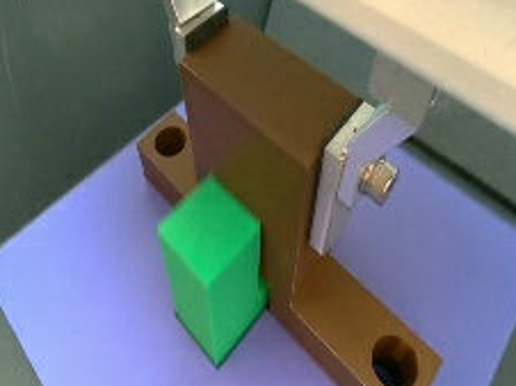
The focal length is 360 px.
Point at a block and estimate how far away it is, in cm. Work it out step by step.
Position in the image: (211, 243)
Edges: (171, 281), (258, 261)
Size in pixels = √((258 - 171)² + (281 - 261)²) = 89 px
True size ≈ 3.8 cm
Distance from the camera = focal length · true size / size in pixels = 360 · 3.8 / 89 = 15.4 cm
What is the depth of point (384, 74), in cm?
9.4
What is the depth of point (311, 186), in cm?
11.3
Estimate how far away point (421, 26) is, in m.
0.07
